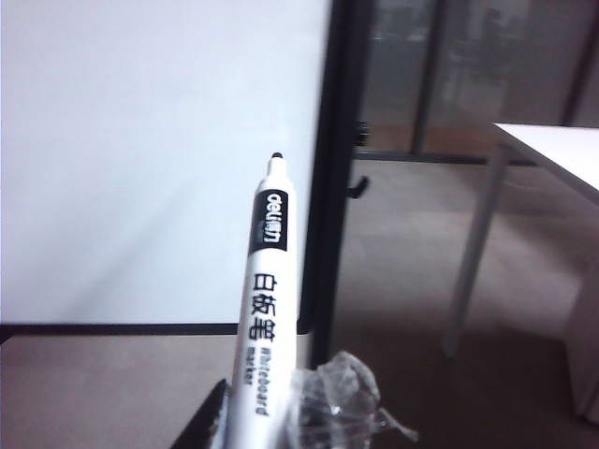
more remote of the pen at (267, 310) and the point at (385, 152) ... The point at (385, 152)
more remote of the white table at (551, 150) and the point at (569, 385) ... The point at (569, 385)
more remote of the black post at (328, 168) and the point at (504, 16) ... The point at (504, 16)
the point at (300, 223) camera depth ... 43 centimeters
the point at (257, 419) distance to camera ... 8 centimeters
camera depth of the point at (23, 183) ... 39 centimeters
